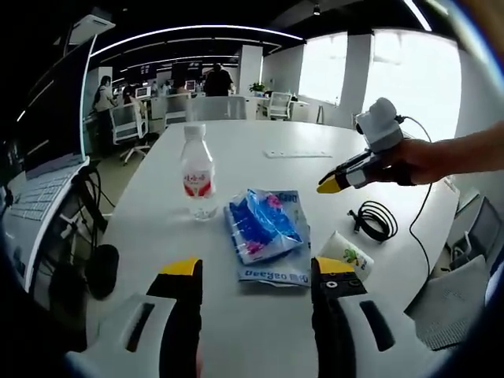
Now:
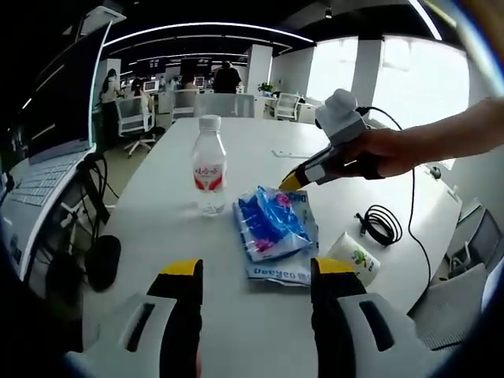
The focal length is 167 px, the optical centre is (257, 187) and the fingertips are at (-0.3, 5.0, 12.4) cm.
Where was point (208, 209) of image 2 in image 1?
[200, 215]
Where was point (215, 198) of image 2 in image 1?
[206, 203]
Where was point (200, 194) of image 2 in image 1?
[191, 200]
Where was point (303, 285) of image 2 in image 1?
[295, 285]
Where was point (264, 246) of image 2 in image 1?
[255, 249]
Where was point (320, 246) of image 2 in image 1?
[312, 246]
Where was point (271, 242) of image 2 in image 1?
[262, 244]
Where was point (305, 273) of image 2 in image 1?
[296, 274]
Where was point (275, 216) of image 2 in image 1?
[265, 218]
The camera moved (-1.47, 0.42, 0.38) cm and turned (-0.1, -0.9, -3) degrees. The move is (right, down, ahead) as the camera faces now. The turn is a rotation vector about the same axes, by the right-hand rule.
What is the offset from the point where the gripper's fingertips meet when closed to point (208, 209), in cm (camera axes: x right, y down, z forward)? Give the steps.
In image 1: (200, 215)
Lens distortion: small
Without the rotation = (200, 215) rotated by (0.1, 0.9, 3) degrees = (202, 212)
Disparity in x = 202 − 208 = -6 px, too small to triangulate
Depth by eye ≈ 28.5 cm
Right of the camera ≈ -8.7 cm
Down from the camera ≈ 3.9 cm
From the fingertips = (right, down, depth) − fingertips = (-8.7, 3.9, 28.5) − (-0.3, 5.0, 12.4) = (-8.4, -1.1, 16.1) cm
Would the fingertips close on that exact spot? no
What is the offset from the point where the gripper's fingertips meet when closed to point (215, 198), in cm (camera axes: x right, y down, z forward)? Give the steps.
In image 1: (206, 203)
Lens distortion: small
Without the rotation = (206, 203) rotated by (0.1, 0.9, 3) degrees = (208, 200)
Disparity in x = 208 − 215 = -7 px, too small to triangulate
Depth by eye ≈ 27.2 cm
Right of the camera ≈ -7.0 cm
Down from the camera ≈ 1.7 cm
From the fingertips = (right, down, depth) − fingertips = (-7.0, 1.7, 27.2) − (-0.3, 5.0, 12.4) = (-6.7, -3.3, 14.8) cm
Would the fingertips close on that exact spot? no
